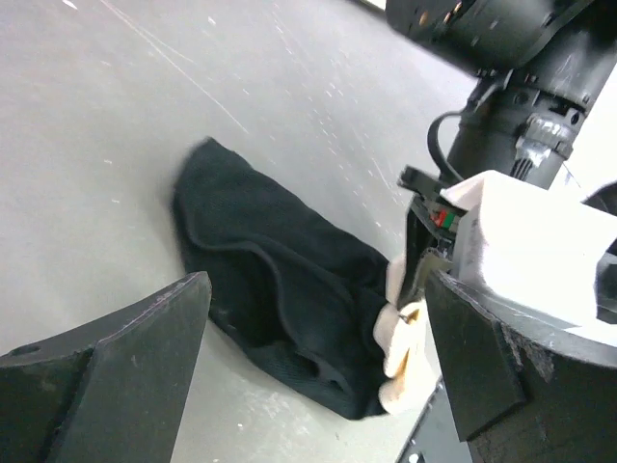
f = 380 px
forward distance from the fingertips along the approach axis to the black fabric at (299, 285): 6.0 centimetres
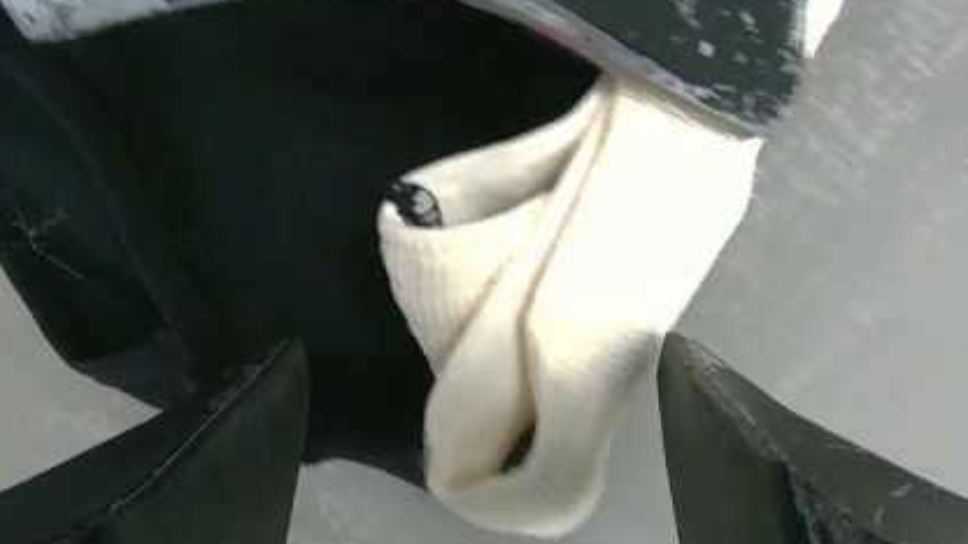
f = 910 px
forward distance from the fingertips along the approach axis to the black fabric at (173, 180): 3.7 centimetres
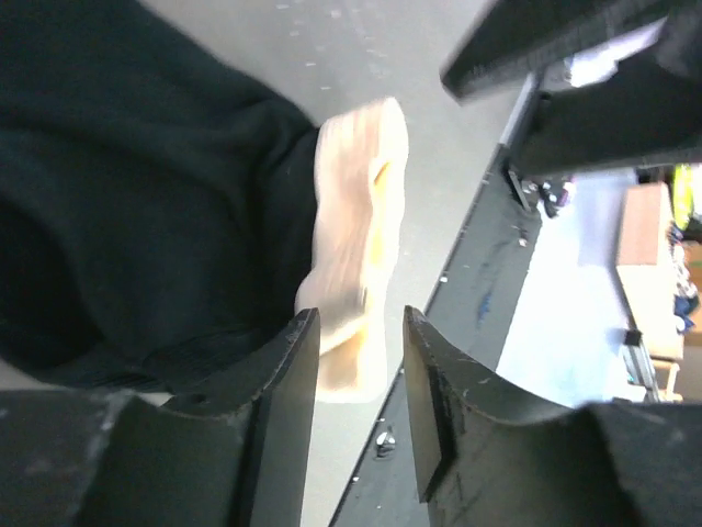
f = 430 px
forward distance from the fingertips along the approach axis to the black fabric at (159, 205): 3.3 centimetres
